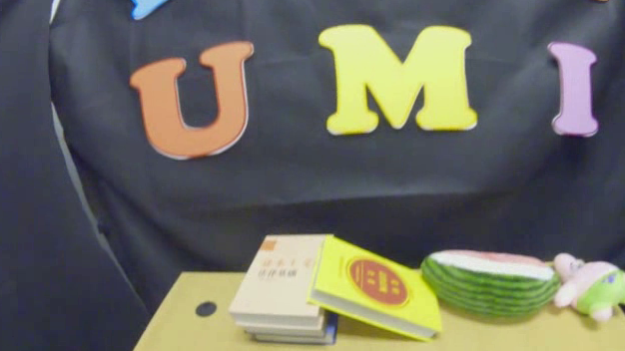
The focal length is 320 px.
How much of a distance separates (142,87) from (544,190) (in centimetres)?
105.8

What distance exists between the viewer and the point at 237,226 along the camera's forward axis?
0.807m

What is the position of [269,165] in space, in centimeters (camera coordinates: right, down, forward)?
(-10.0, -3.0, 74.6)

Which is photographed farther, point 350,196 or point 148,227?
point 148,227

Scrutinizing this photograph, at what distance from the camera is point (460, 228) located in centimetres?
74.5

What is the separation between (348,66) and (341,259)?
1.519 feet

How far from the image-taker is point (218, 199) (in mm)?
784

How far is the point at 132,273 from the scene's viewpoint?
90.6cm

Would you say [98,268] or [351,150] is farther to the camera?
[98,268]

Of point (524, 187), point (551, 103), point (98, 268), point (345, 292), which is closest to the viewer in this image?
point (345, 292)

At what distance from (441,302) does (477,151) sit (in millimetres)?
409

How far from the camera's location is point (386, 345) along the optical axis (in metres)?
0.503

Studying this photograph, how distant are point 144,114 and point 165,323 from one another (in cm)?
58.8

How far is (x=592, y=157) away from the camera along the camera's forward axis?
2.048ft

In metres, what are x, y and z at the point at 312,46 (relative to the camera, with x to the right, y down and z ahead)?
(-0.007, -0.329, 0.651)

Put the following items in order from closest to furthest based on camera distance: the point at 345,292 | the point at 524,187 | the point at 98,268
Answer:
the point at 345,292
the point at 524,187
the point at 98,268

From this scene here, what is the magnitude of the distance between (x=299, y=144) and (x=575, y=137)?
27.64 inches

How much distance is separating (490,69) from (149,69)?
789mm

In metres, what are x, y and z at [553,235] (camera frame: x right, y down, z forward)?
(0.681, 0.156, 0.711)

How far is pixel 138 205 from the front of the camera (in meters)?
0.806

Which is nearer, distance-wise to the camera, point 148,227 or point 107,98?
point 107,98

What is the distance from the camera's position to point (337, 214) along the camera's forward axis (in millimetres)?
771

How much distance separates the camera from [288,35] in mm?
644
